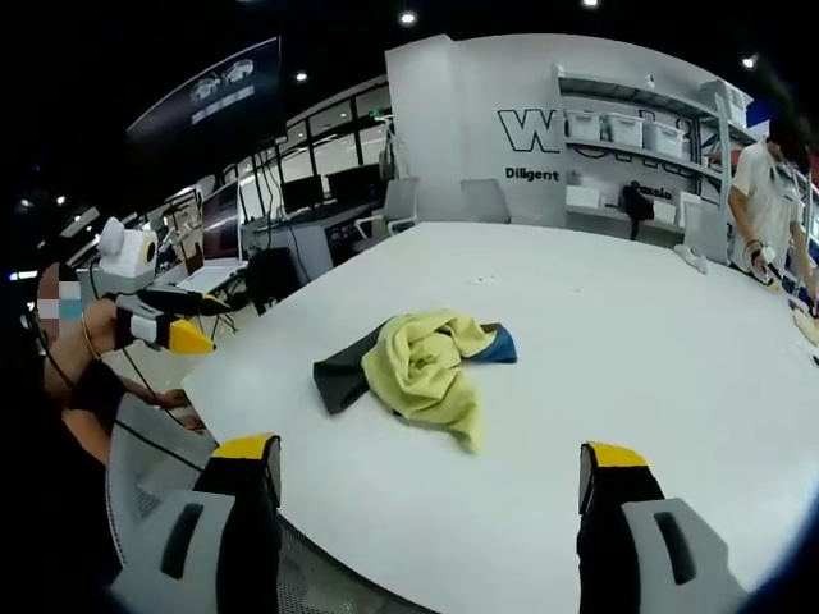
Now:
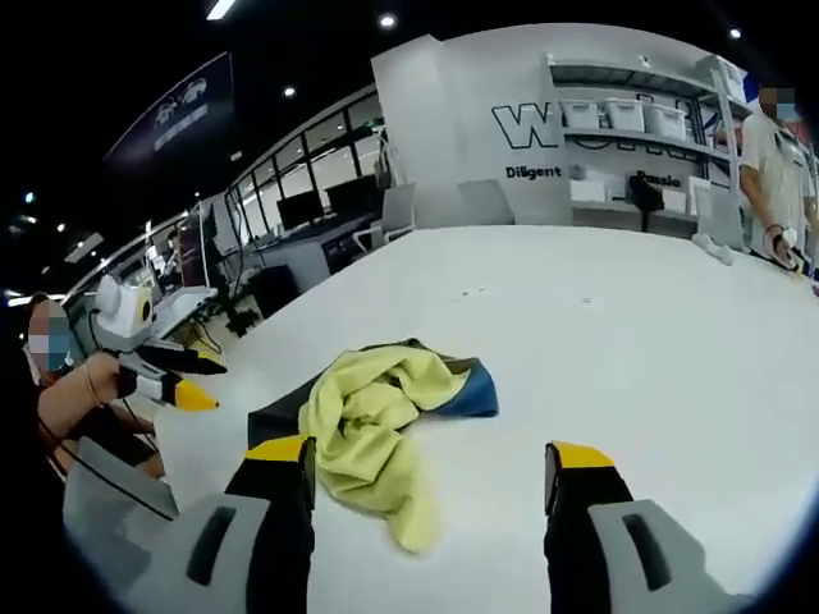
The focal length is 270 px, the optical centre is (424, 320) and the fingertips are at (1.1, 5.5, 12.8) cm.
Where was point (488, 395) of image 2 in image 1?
[510, 348]
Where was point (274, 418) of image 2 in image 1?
[337, 367]
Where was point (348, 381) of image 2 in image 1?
[412, 332]
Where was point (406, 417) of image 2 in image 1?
[454, 360]
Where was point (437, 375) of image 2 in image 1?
[474, 332]
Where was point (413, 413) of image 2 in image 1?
[458, 359]
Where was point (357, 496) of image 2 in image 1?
[426, 414]
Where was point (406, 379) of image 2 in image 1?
[453, 333]
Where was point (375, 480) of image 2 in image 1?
[443, 398]
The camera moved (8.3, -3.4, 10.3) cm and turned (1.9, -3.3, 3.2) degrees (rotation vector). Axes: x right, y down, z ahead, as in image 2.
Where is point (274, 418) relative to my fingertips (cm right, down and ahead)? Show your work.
Match in image 1: (337, 367)
Lens distortion: too large to triangulate
Depth ≈ 27.5 cm
Right of the camera ≈ -18.2 cm
Down from the camera ≈ 11.9 cm
Offset = (right, down, depth) - fingertips = (-18.2, 11.9, 27.5) - (1.1, 5.5, 12.8) = (-19.3, 6.4, 14.7) cm
Between the fingers? no
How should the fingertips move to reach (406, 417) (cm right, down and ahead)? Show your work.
Match in image 1: (454, 360)
Lens distortion: small
Corrected for the turn = (454, 360) rotated by (-1.9, 3.3, -3.2) degrees = (473, 367)
Shift in x = 473 - 406 = 67 px
Pixels from centre = 473 - 424 = 49 px
Depth = (focal length × move right - pixels from centre × move ahead) / shift = (270 × 8.3 - 49 × 10.3) / 67 = (2241 - 504.7) / 67 = 1736.3 / 67 = 25.9 cm
Right of the camera ≈ -1.9 cm
Down from the camera ≈ 9.8 cm
Offset = (right, down, depth) - fingertips = (-1.9, 9.8, 25.9) - (1.1, 5.5, 12.8) = (-3.0, 4.3, 13.1) cm
Between the fingers? no
